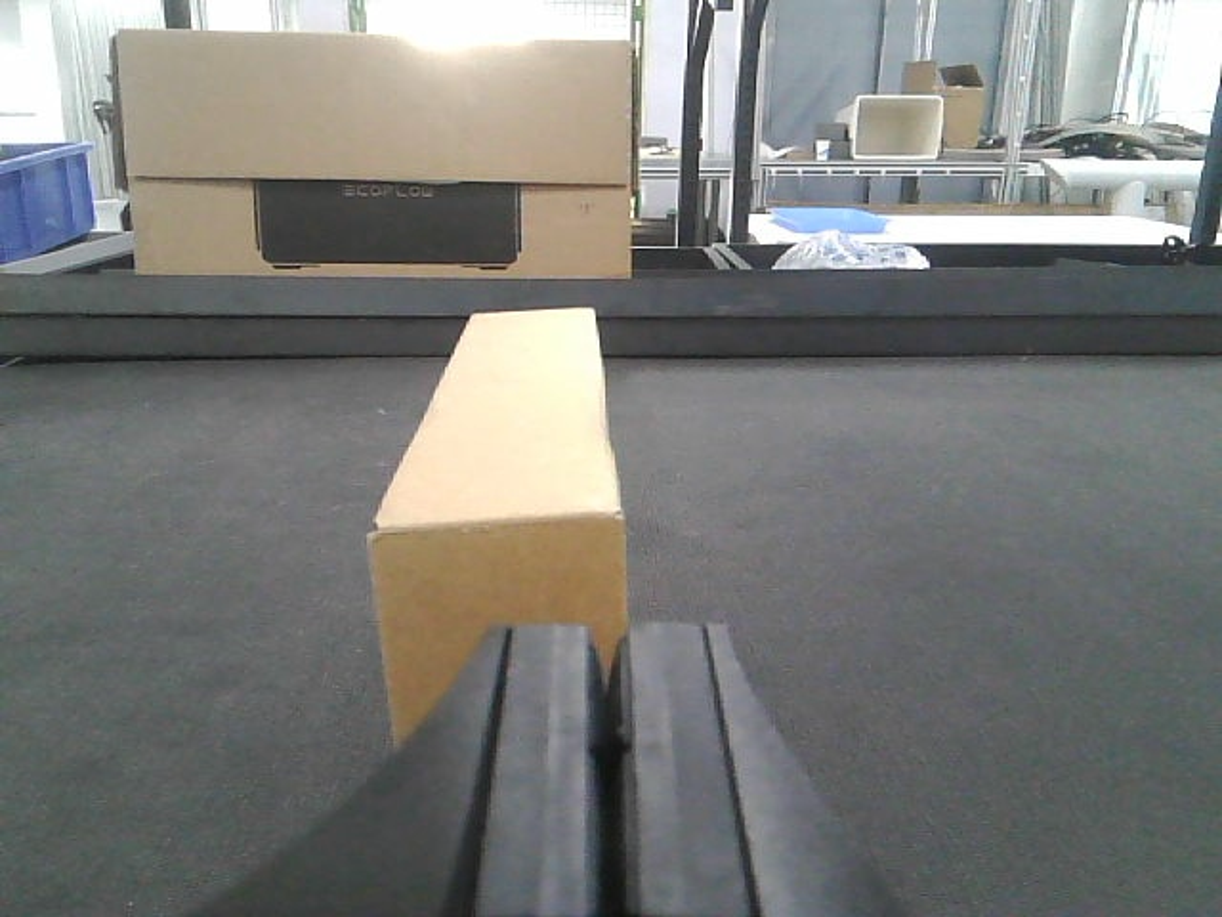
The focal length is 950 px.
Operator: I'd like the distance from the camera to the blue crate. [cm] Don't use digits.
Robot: One hundred sixty-eight centimetres
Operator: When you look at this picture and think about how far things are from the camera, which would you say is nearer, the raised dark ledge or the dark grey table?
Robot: The dark grey table
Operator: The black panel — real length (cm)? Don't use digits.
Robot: Twenty-four centimetres
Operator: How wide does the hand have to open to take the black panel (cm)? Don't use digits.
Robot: Eight centimetres
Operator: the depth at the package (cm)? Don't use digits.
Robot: Nineteen centimetres
